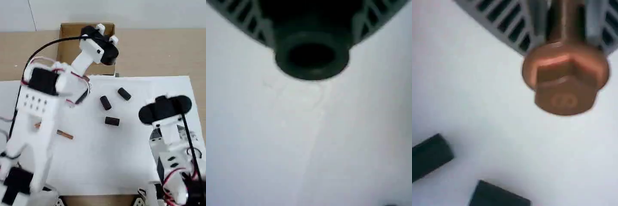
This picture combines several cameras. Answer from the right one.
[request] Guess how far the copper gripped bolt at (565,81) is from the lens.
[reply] 62 mm
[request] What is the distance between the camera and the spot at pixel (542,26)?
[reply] 68 mm
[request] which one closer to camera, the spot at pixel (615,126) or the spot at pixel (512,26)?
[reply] the spot at pixel (512,26)
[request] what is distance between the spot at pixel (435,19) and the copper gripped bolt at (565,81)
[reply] 279 mm
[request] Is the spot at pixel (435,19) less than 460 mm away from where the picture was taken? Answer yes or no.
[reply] yes
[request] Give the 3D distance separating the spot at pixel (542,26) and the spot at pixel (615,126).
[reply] 234 mm
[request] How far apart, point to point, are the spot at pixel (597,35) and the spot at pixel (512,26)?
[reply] 29 mm
